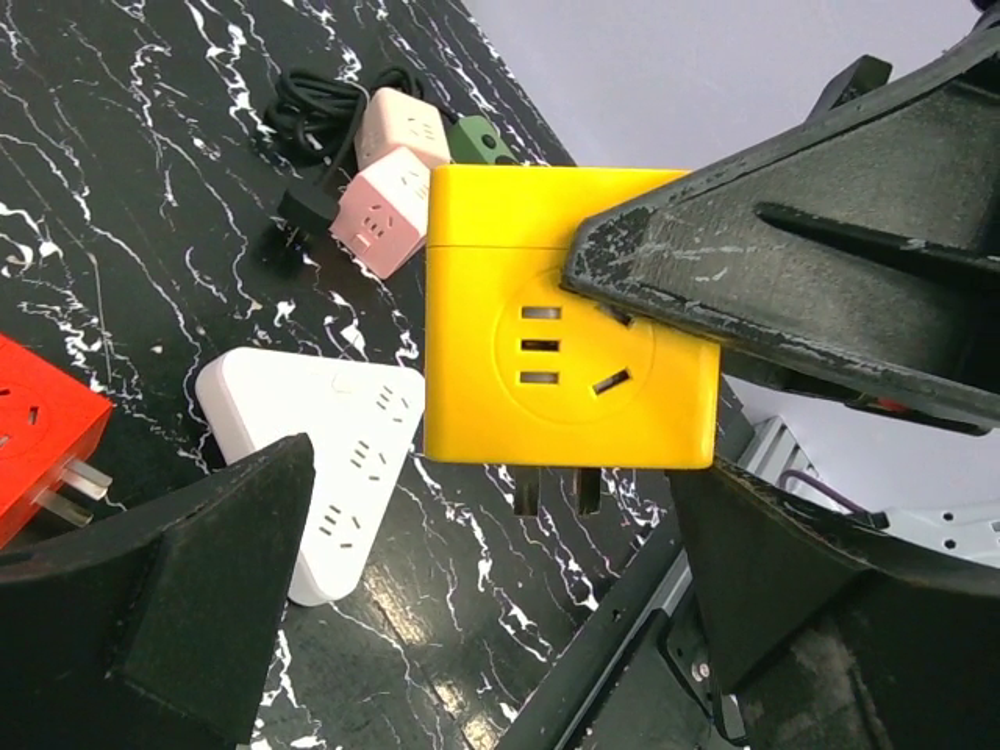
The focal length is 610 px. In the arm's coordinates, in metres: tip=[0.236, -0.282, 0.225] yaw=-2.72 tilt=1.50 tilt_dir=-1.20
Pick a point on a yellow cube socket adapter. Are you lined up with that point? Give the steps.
Yellow cube socket adapter: pixel (542, 378)
Spot straight below the gripper: (494, 459)
Error right in the image ≈ -0.015 m, ignoring height (the point only appears right of the landing spot because of the viewpoint)
Error up in the image ≈ -0.003 m
Image right, in the arm's axes = (cos(yaw), sin(yaw)) = (cos(-2.72), sin(-2.72)) = (-0.912, -0.409)
Image up, in the arm's axes = (-sin(yaw), cos(yaw)) = (0.409, -0.912)
Move = error right * image right + error up * image up = -0.015 * (-0.912, -0.409) + (-0.003) * (0.409, -0.912) = (0.012, 0.009) m
Goal = tip + move = (0.236, -0.282) + (0.012, 0.009) = (0.248, -0.273) m
Distance to move = sqrt(0.012^2 + 0.009^2) = 0.015 m
Lined up (within 0.02 m)? 0.015 < 0.02, so yes
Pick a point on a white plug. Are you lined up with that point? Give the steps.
White plug: pixel (360, 410)
Spot straight below the gripper: (494, 459)
Error right in the image ≈ 0.031 m, ignoring height (the point only appears left of the landing spot because of the viewpoint)
Error up in the image ≈ 0.115 m
Image right, in the arm's axes = (cos(yaw), sin(yaw)) = (cos(-2.72), sin(-2.72)) = (-0.912, -0.409)
Image up, in the arm's axes = (-sin(yaw), cos(yaw)) = (0.409, -0.912)
Move = error right * image right + error up * image up = 0.031 * (-0.912, -0.409) + 0.115 * (0.409, -0.912) = (0.019, -0.118) m
Goal = tip + move = (0.236, -0.282) + (0.019, -0.118) = (0.255, -0.400) m
Distance to move = sqrt(0.019^2 + (-0.118)^2) = 0.120 m
Lined up (within 0.02 m)? 0.120 >= 0.02, so no
